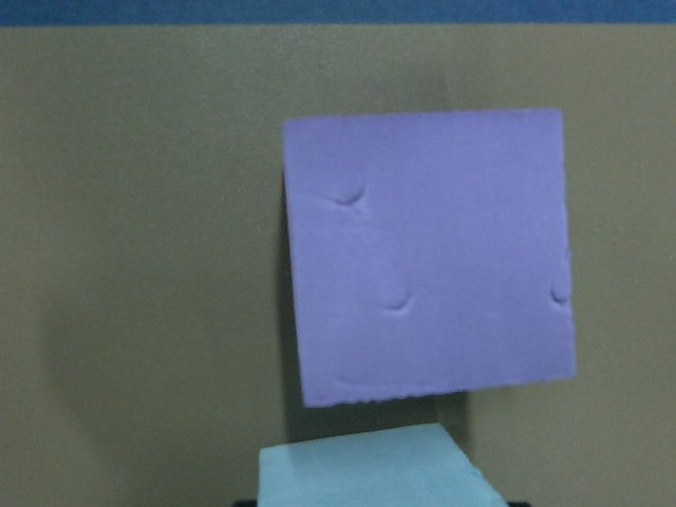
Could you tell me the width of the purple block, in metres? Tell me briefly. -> The width of the purple block is 0.060 m.
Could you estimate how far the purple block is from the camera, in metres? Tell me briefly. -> The purple block sits 0.103 m from the camera.
